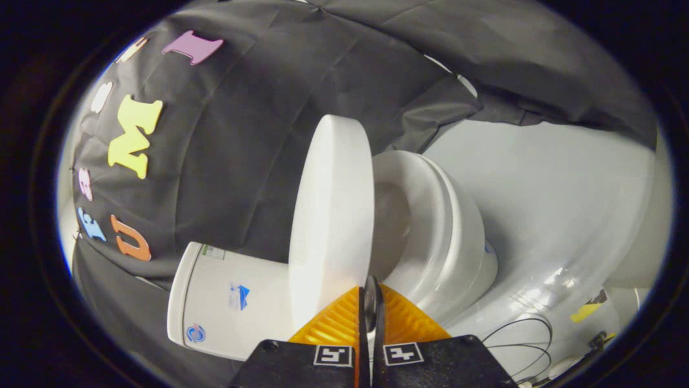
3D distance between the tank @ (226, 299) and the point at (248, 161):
67.3 cm
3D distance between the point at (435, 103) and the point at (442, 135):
21.2 cm
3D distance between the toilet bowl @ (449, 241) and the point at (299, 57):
90.4 cm
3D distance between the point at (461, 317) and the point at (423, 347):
57.8 cm
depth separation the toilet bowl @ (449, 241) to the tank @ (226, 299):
17.5 cm
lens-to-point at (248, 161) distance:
85.9 cm
